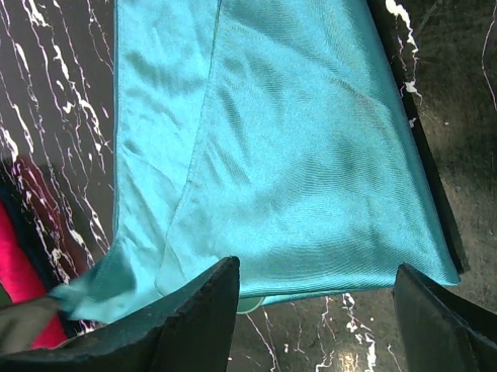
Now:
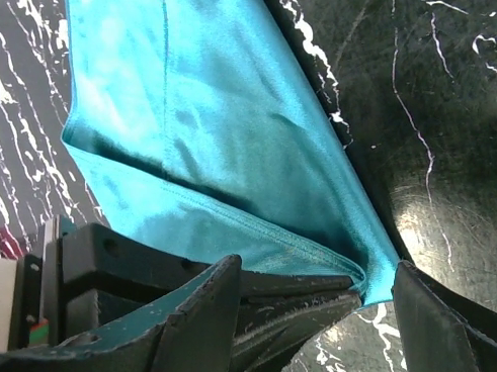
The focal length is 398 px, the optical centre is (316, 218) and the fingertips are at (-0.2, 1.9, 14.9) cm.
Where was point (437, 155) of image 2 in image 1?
out of view
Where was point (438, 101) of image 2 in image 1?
out of view
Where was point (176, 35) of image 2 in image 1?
out of view
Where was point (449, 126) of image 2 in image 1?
out of view
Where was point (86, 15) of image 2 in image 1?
out of view
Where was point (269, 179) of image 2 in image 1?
[316, 144]
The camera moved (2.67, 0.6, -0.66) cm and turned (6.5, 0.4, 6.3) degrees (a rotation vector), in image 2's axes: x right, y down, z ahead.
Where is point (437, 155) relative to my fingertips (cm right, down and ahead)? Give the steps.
In image 1: out of view, so can't triangulate
Depth by eye ~ 17.8 cm
Right of the camera = (x - centre x) * depth / focal length = (437 - 316) * 17.8 / 398 = 5.4 cm
Down from the camera = (y - centre y) * depth / focal length = (155 - 218) * 17.8 / 398 = -2.8 cm
From the fingertips = (right, down, depth) - fingertips = (5.4, -2.8, 17.8) - (-0.2, 1.9, 14.9) = (5.6, -4.7, 2.9) cm
Would the fingertips close on that exact spot? no
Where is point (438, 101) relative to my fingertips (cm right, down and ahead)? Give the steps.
In image 1: out of view, so can't triangulate
Depth by eye ~ 17.1 cm
Right of the camera = (x - centre x) * depth / focal length = (438 - 316) * 17.1 / 398 = 5.2 cm
Down from the camera = (y - centre y) * depth / focal length = (101 - 218) * 17.1 / 398 = -5.0 cm
From the fingertips = (right, down, depth) - fingertips = (5.2, -5.0, 17.1) - (-0.2, 1.9, 14.9) = (5.4, -6.9, 2.2) cm
Would the fingertips close on that exact spot? no
